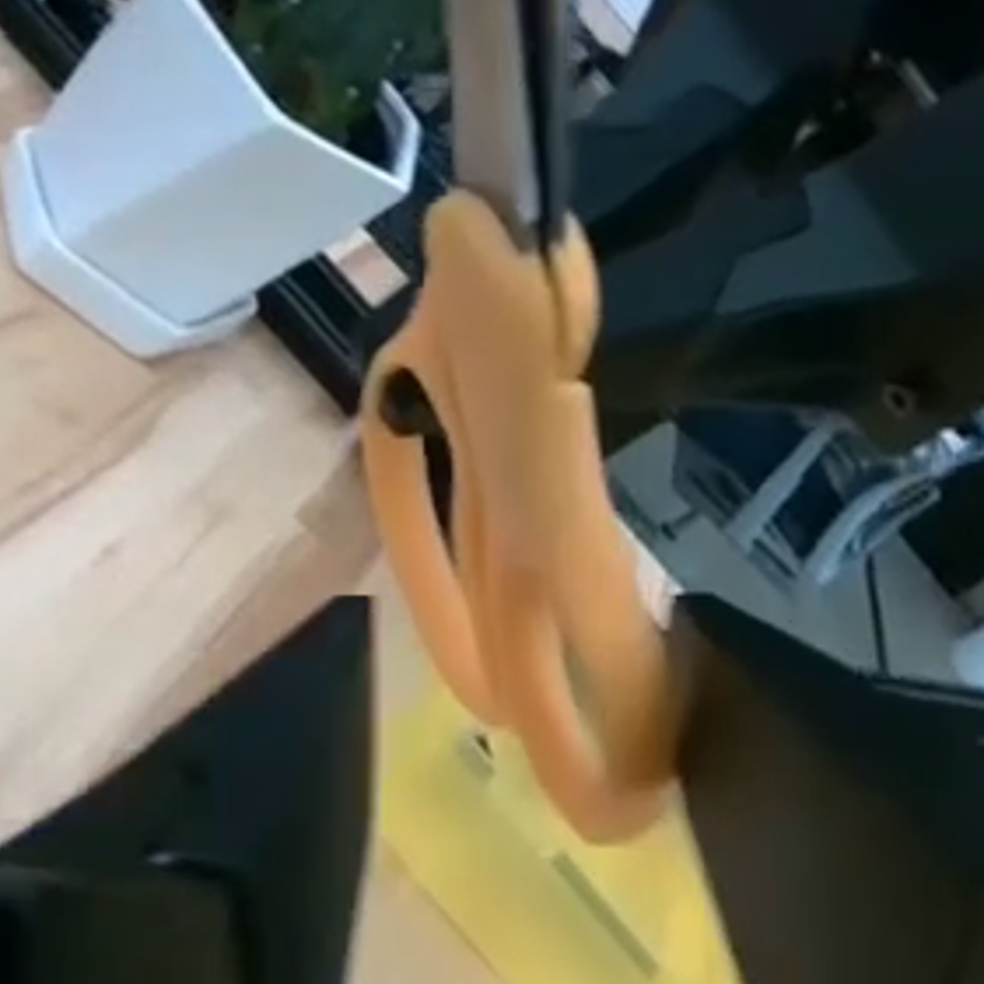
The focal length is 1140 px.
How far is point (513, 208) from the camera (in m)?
0.088
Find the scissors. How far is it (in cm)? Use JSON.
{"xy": [530, 600], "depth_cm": 10.1}
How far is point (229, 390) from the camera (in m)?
0.543
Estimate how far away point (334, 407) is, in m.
0.601
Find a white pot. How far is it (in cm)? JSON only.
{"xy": [180, 194], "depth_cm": 45.1}
